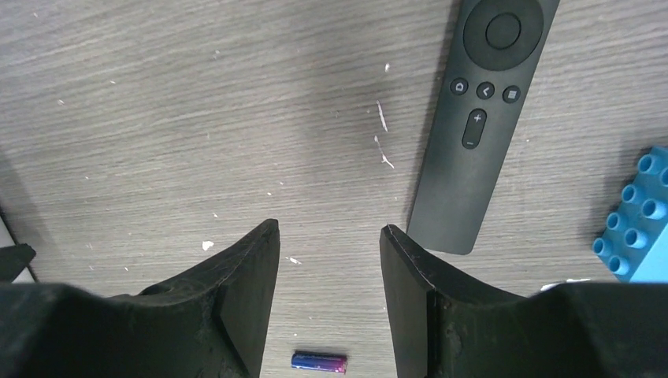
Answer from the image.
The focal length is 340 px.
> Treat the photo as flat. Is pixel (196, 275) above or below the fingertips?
below
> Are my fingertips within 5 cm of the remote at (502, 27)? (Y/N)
N
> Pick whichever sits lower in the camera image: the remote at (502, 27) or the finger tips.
the finger tips
